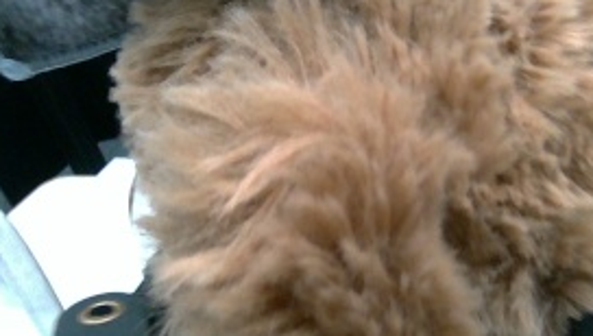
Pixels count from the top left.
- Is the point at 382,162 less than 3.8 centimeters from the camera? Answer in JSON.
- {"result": false}
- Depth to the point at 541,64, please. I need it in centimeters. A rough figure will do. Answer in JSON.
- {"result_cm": 6}
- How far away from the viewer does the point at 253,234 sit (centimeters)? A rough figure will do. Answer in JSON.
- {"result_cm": 6}
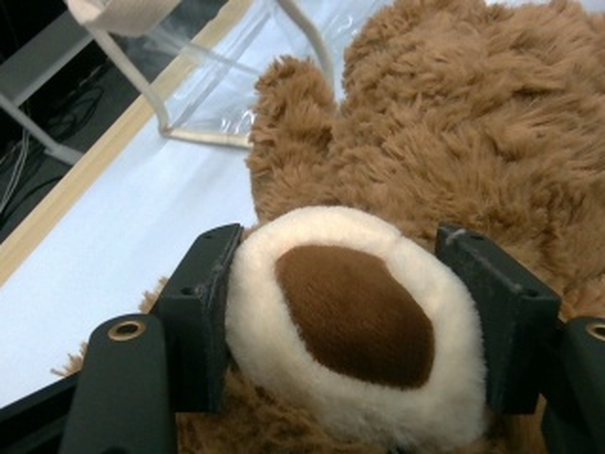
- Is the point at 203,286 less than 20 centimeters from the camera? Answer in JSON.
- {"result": true}
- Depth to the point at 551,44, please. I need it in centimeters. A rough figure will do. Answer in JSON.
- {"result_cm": 14}
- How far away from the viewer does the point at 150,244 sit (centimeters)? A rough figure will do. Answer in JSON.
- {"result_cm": 33}
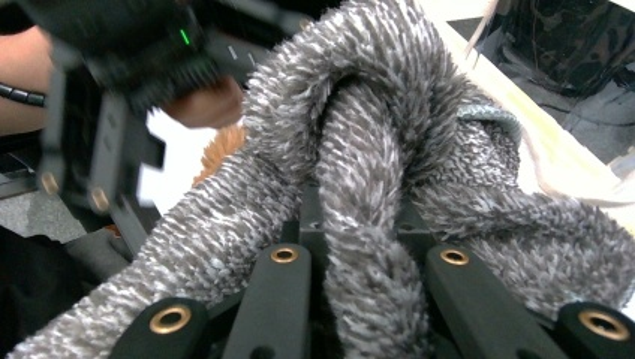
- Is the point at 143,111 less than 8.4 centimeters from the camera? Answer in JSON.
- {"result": false}
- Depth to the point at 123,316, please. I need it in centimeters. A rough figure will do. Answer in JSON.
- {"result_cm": 8}
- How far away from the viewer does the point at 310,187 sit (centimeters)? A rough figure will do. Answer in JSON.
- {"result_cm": 10}
